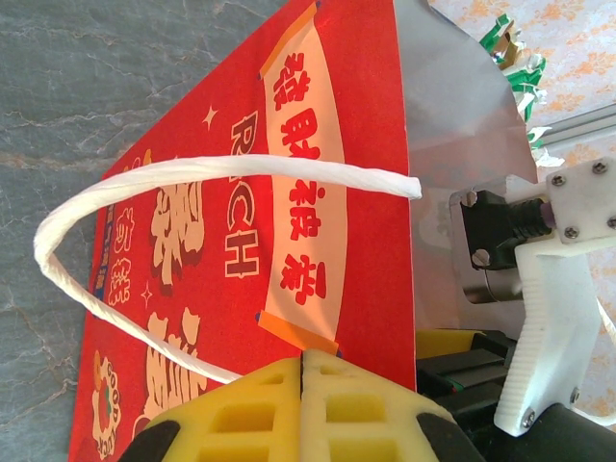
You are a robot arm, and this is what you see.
Operator: Who's farther from the camera here, the point at (110, 245) or the point at (299, 37)? Format: JSON
Robot: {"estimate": "point at (110, 245)"}
Operator: Hey, which is nearer the camera, the point at (574, 326) or the point at (23, 362)? Format: JSON
Robot: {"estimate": "point at (574, 326)"}
Operator: Is the point at (115, 38) at less than 0.7 m from the camera? Format: JSON
Robot: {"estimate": true}
Operator: Work out how far the point at (199, 140) is from the camera's viewpoint. (in m) Format: JSON
Robot: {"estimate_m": 0.171}
Operator: Is the point at (582, 39) nearer than 0.2 m to the camera or not? Format: JSON
Robot: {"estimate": false}
